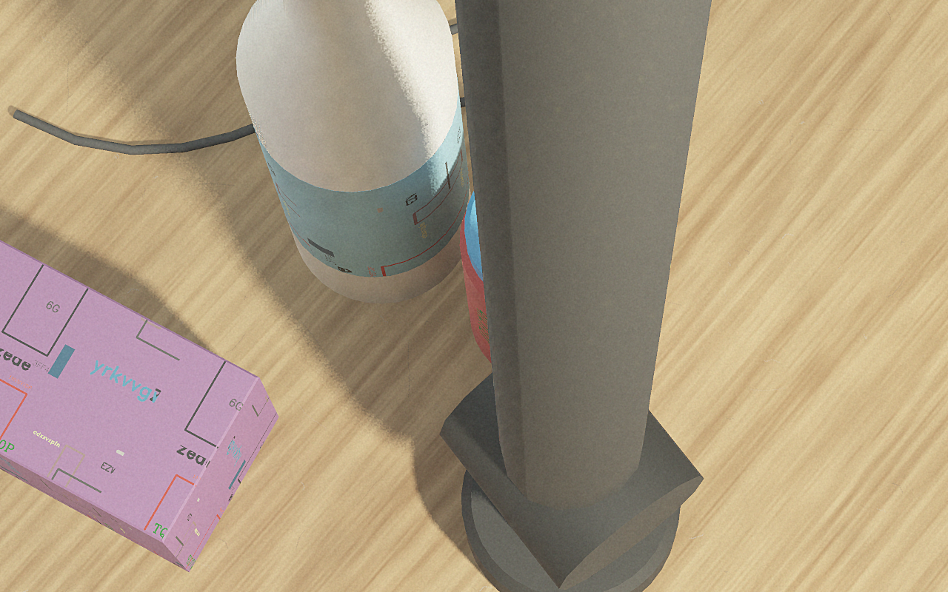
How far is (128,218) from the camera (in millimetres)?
1054

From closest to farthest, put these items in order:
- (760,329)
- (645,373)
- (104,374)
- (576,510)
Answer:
1. (645,373)
2. (576,510)
3. (104,374)
4. (760,329)

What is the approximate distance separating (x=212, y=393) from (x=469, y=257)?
0.12 metres

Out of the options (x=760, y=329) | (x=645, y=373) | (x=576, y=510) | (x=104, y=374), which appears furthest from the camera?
(x=760, y=329)

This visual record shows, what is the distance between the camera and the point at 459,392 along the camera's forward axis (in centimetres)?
102.8

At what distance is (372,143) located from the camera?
0.86 meters

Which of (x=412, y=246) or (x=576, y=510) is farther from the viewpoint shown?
(x=412, y=246)

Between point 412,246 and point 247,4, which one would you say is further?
point 247,4

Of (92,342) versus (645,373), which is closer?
(645,373)

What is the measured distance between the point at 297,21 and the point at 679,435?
0.29 metres

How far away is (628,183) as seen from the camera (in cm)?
53.2

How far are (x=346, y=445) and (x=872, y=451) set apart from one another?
0.21 meters

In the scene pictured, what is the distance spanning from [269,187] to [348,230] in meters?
0.12

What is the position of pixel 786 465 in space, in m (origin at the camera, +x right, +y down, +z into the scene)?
(0.127, 0.069, 1.015)

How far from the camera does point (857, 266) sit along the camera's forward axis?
40.83 inches

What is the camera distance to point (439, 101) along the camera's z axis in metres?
0.86

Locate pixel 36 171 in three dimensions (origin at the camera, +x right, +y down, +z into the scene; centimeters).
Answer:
(-18.5, -5.3, 106.1)

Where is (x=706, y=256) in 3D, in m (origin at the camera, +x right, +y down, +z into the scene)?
(0.097, -0.016, 1.040)

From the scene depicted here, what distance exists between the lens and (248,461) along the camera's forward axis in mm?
1014

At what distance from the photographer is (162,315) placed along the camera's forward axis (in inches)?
41.02

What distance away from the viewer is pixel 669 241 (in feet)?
2.00

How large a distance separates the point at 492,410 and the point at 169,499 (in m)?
0.14

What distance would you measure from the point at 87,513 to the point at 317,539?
0.09 m
